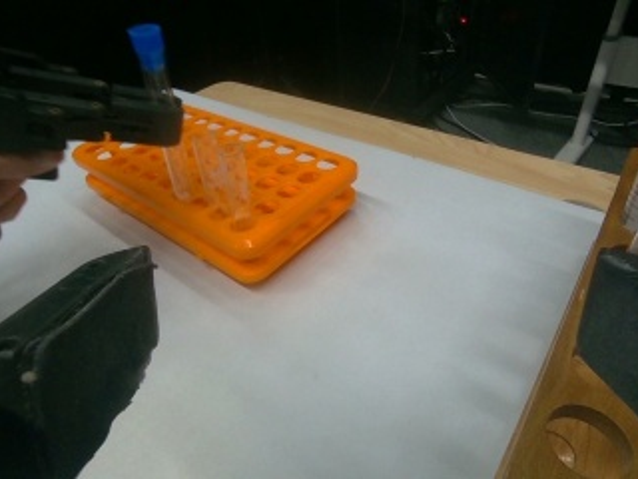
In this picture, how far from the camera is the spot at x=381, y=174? roughly 40.6cm
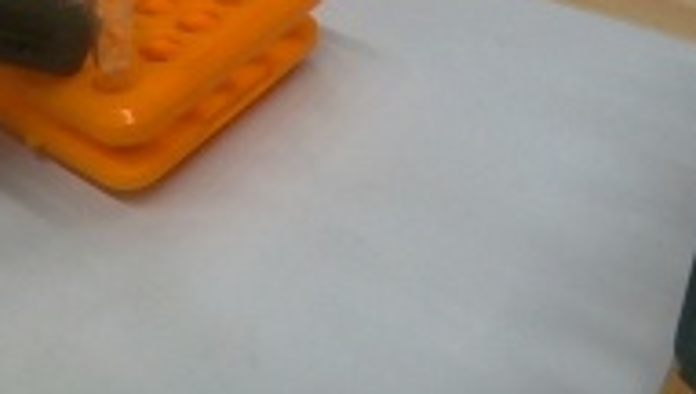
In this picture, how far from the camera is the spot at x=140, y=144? roughly 27.7cm
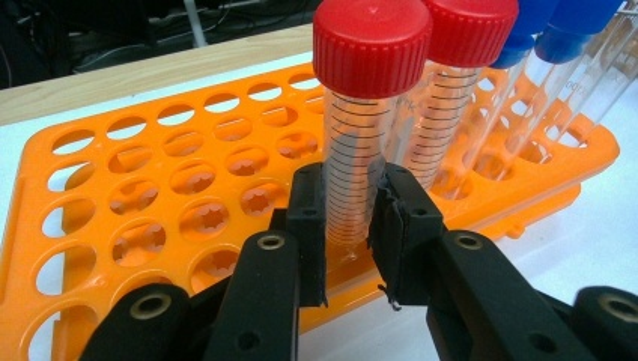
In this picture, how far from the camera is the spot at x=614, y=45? roughly 11.5cm
